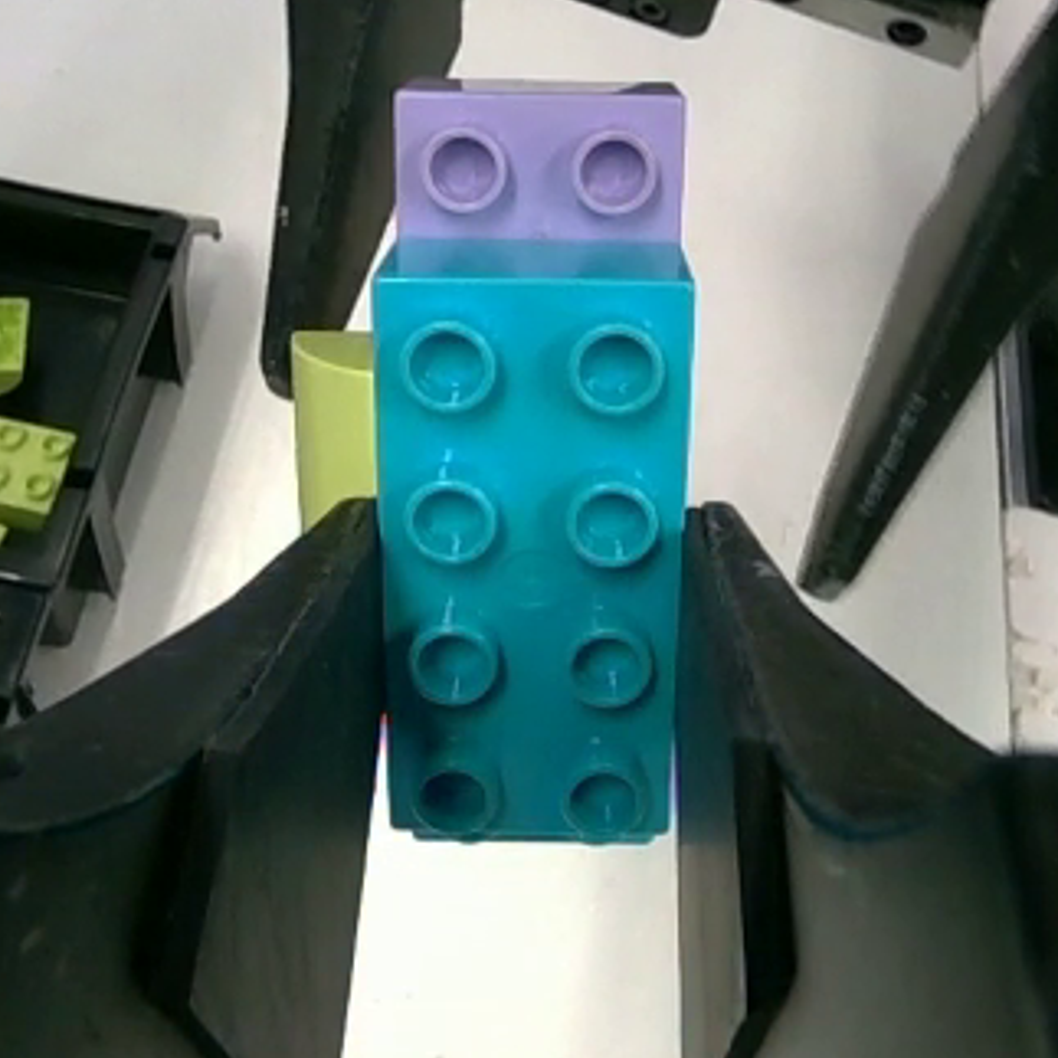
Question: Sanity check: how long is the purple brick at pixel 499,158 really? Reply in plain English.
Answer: I'd put the purple brick at pixel 499,158 at 3 cm.

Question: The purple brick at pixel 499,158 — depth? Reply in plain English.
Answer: 13 cm, roughly.

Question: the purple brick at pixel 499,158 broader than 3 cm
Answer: No

